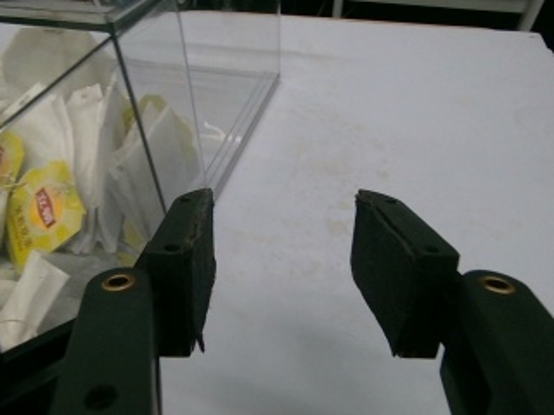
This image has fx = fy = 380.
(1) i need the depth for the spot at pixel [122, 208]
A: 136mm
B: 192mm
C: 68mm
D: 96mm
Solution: A
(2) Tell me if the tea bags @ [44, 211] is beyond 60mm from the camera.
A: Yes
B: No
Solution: A
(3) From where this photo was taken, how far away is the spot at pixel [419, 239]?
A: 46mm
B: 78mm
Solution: B
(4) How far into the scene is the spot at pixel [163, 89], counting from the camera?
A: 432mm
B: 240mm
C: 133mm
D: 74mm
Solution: C
